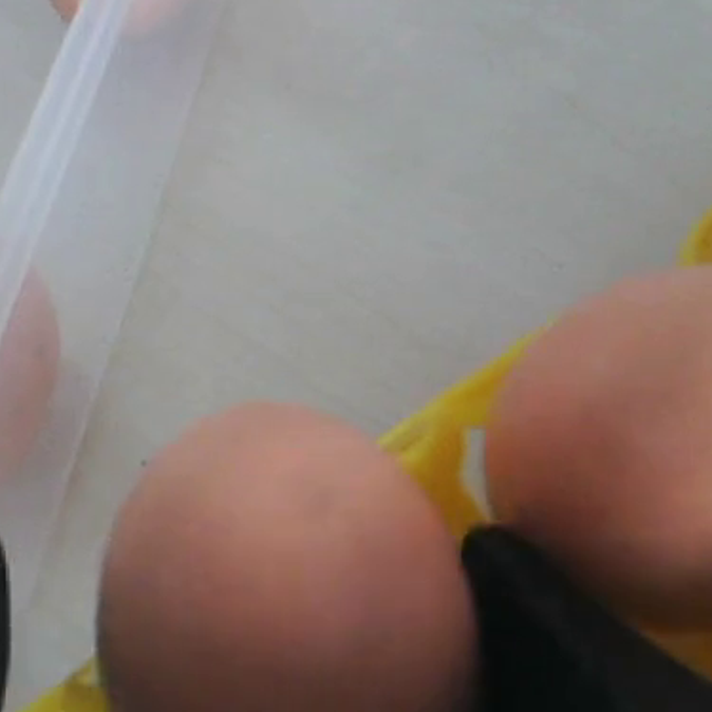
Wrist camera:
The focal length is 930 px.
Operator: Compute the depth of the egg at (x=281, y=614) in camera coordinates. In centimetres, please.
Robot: 9
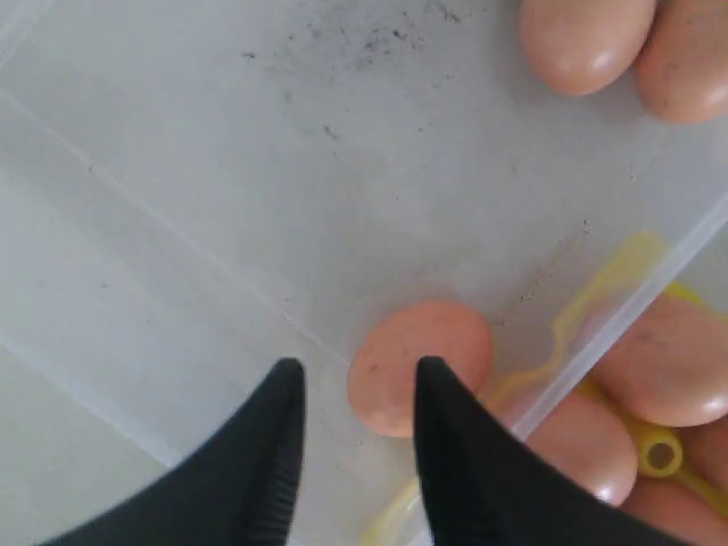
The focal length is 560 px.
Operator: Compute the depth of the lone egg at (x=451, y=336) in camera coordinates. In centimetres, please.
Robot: 20
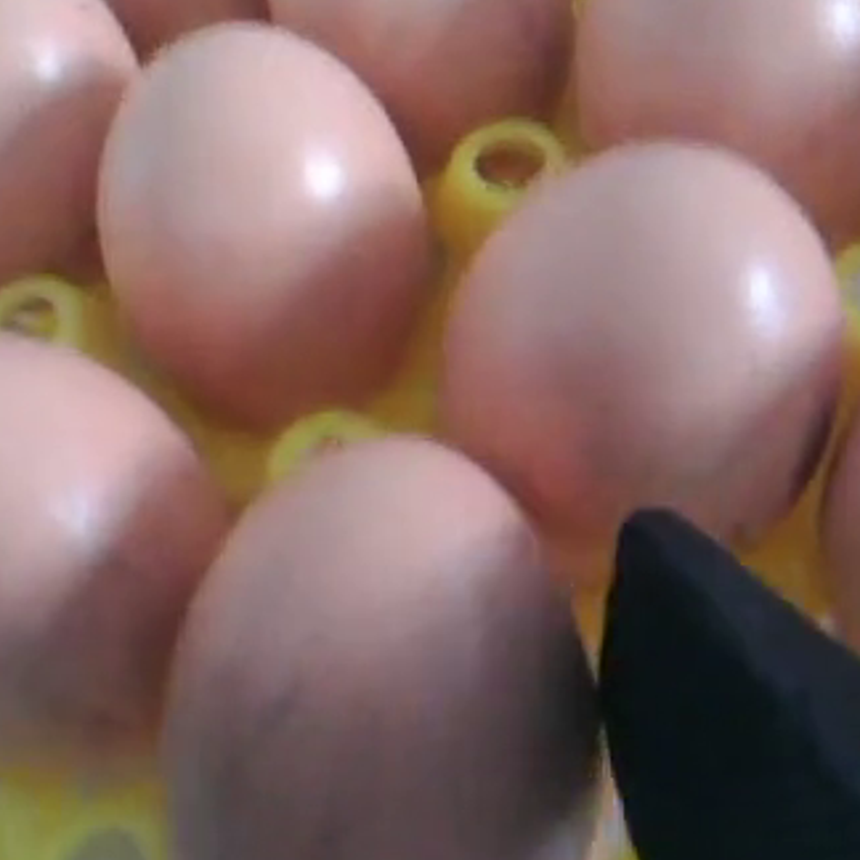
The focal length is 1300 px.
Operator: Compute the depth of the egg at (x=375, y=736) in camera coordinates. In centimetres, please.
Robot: 11
